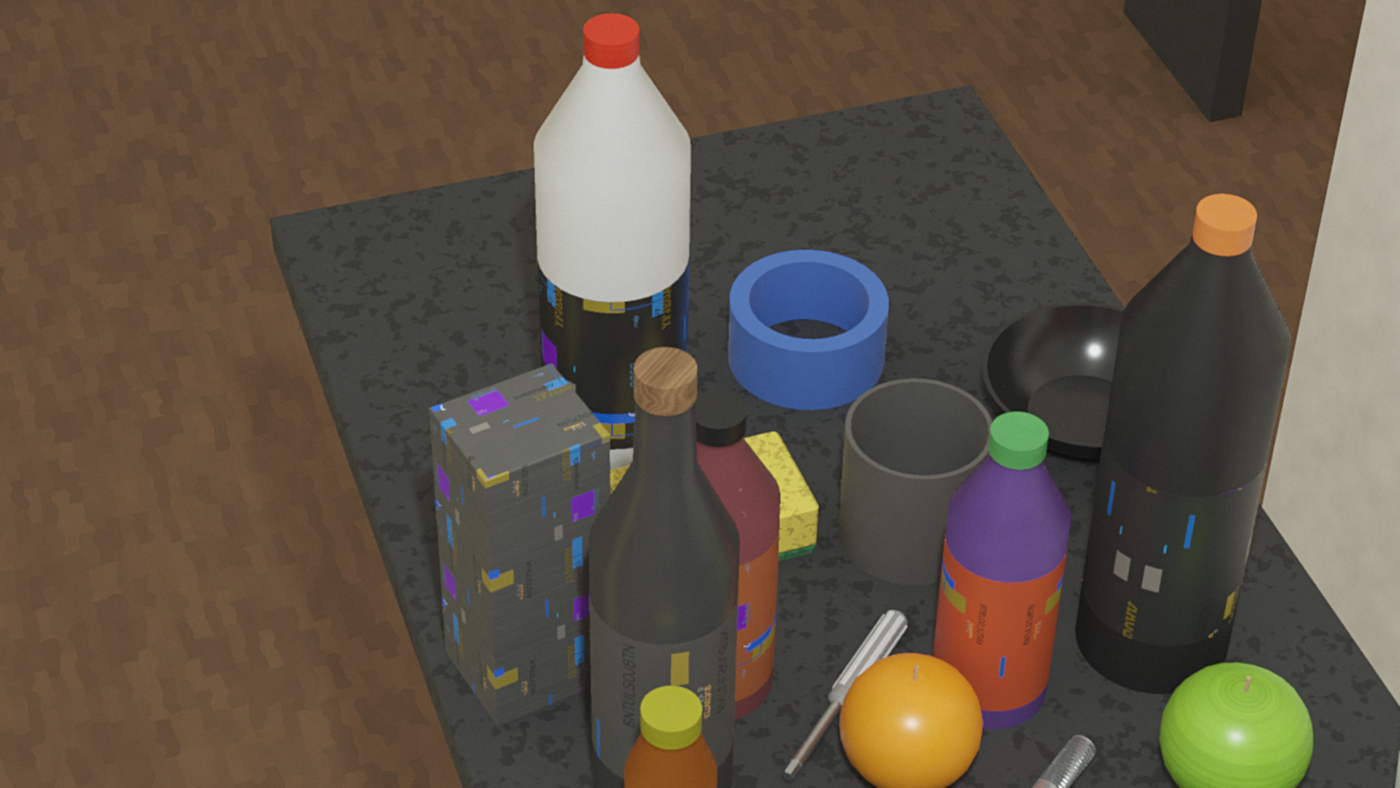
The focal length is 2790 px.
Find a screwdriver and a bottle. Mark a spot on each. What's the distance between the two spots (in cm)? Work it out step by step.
Screwdriver: pixel (859, 663), depth ≈ 157.4 cm
Bottle: pixel (662, 578), depth ≈ 137.1 cm
Gap in the image plane ≈ 12.4 cm
Depth gap = 157.4 - 137.1 = 20.3 cm
Total distance = √(gap in the image plane² + depth gap²) = √(12.4² + 20.3²) = 23.8 cm
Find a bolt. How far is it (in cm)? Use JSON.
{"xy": [1067, 764], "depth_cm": 151.5}
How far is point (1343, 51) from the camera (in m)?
3.61
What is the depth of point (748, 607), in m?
1.50
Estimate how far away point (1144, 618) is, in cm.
154.2
